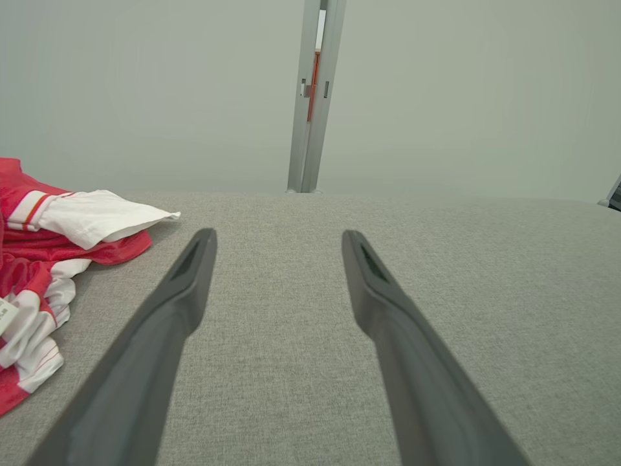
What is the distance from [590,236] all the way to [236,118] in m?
0.651

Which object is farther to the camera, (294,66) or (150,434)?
(294,66)

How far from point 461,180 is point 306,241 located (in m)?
0.710

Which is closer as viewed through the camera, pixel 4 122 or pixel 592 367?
pixel 592 367

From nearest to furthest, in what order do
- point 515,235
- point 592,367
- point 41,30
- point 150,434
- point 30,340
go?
point 150,434, point 30,340, point 592,367, point 515,235, point 41,30

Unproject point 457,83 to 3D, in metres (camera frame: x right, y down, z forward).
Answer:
(0.341, -0.349, 0.764)

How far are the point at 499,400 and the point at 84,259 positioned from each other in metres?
0.343

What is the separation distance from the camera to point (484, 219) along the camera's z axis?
1.572 feet

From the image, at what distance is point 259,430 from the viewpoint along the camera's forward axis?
0.191 meters

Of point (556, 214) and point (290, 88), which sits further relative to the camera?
point (290, 88)

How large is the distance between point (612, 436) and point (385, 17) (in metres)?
0.726

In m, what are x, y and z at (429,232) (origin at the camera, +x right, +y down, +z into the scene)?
(0.147, -0.002, 0.418)

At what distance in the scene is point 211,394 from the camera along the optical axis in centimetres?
20.1

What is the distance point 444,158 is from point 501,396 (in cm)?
73.2

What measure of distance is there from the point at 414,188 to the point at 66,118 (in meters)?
0.861

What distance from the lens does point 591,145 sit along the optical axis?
94.8cm

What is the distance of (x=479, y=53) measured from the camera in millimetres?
739

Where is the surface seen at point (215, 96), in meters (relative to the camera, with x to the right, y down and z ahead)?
(-0.204, -0.297, 0.652)

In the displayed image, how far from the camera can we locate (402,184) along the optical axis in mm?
879

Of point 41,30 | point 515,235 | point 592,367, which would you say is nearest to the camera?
point 592,367

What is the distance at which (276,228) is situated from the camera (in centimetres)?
37.5

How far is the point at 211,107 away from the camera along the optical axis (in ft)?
2.174

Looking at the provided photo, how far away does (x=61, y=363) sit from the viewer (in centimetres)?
19.2
